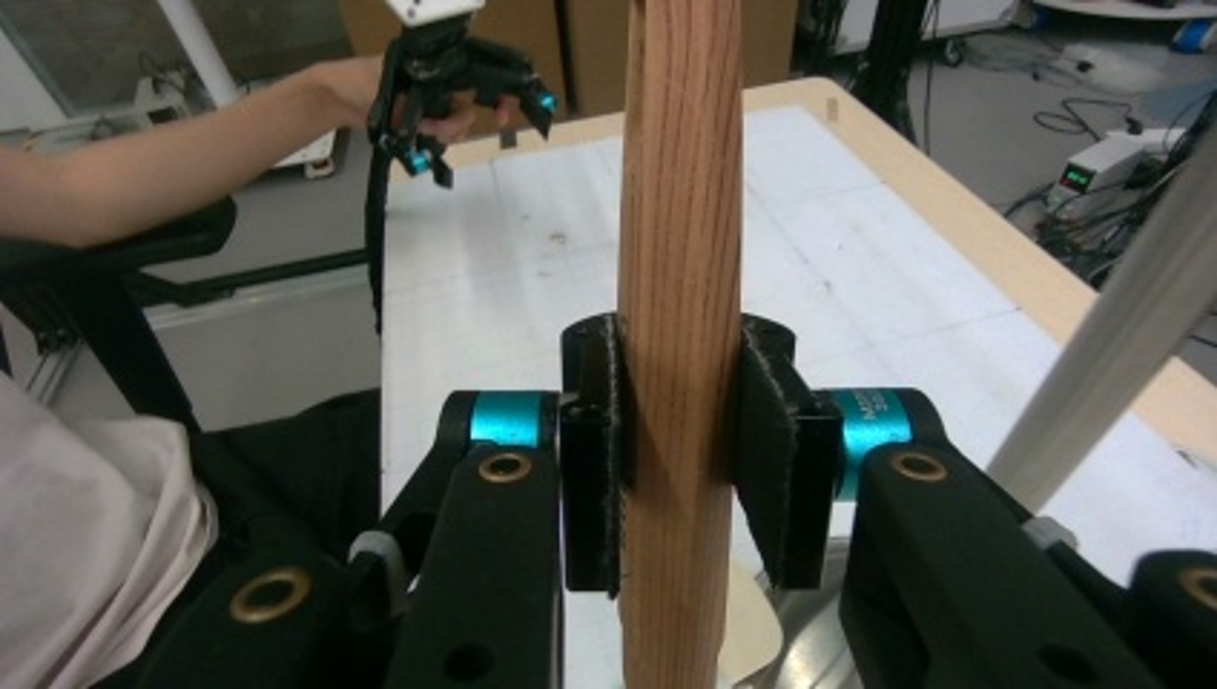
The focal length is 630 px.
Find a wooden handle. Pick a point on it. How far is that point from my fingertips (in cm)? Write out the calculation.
Where the fingertips would meet: pixel (658, 379), depth: about 11.2 cm
Wooden handle: pixel (681, 188), depth: about 8.4 cm
Ahead = object depth - fingertip depth = 8.4 - 11.2 = -2.8 cm
Right of the fingertips: about 0.1 cm
Down from the fingertips: about -2.8 cm
Distance = sqrt(ahead^2 + right^2 + down^2) = sqrt((-2.8)^2 + 0.1^2 + (-2.8)^2) = 4.0 cm
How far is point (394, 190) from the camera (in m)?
0.693
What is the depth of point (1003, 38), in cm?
232.0
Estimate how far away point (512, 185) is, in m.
0.682
